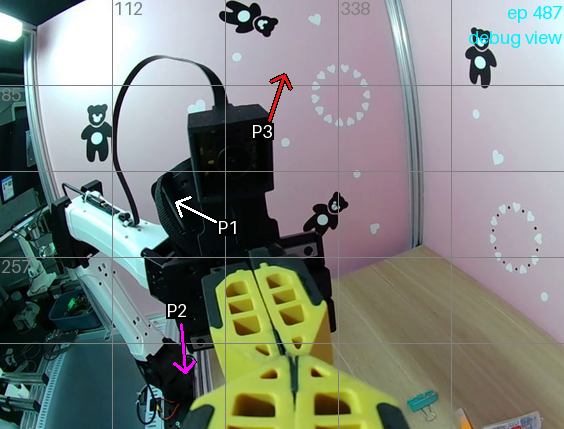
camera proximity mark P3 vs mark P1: Mark P1.
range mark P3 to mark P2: 73.8 cm.
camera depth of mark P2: 52.0 cm.
